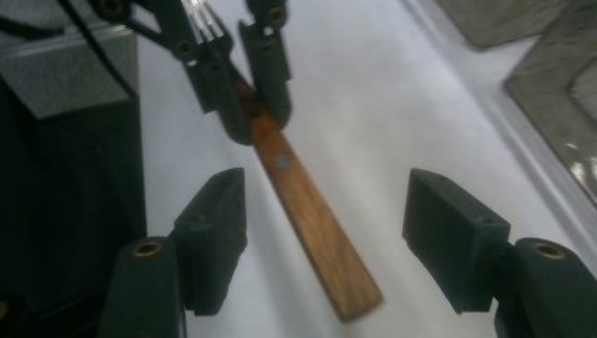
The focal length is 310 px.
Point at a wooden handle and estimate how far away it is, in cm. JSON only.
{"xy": [351, 288], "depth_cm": 9.6}
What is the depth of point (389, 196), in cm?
17.3
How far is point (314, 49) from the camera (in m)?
0.222
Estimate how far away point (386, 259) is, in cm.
15.8
